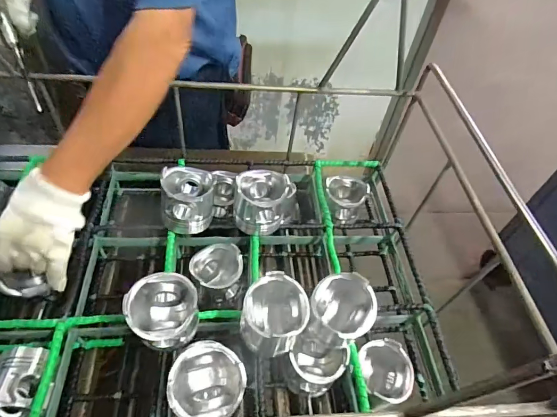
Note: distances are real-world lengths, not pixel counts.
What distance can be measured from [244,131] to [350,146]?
0.423 m

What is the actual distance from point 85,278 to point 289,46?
90.2 centimetres

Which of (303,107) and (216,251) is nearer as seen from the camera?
(216,251)

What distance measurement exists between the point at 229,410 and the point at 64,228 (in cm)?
32.1

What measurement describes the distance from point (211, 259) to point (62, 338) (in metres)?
0.232

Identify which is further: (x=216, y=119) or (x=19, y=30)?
(x=216, y=119)

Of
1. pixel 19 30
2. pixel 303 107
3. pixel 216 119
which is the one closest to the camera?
pixel 19 30

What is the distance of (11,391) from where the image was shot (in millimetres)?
448

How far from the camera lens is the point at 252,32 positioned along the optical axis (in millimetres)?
1123

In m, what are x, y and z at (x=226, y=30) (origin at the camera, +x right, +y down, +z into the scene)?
(-0.096, -0.328, 0.690)

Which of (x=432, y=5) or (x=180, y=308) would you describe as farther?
(x=432, y=5)

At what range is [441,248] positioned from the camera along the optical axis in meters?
1.725

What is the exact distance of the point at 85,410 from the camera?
0.532 metres

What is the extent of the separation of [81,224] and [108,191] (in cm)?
15.9

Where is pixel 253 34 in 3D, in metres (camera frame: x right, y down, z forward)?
(-0.074, -0.521, 1.128)

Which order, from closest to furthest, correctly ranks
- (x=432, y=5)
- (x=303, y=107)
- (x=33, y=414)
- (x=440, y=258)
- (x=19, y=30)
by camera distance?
(x=33, y=414), (x=19, y=30), (x=432, y=5), (x=303, y=107), (x=440, y=258)

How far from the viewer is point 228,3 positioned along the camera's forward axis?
662 millimetres

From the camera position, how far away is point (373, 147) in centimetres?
149.8

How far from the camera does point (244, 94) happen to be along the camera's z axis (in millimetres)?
784

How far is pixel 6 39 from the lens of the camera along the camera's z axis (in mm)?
529

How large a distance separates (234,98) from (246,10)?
1.501ft

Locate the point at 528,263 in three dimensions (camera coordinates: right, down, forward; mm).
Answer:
(863, 189, 1300)

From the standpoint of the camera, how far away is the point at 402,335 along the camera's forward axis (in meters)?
0.641
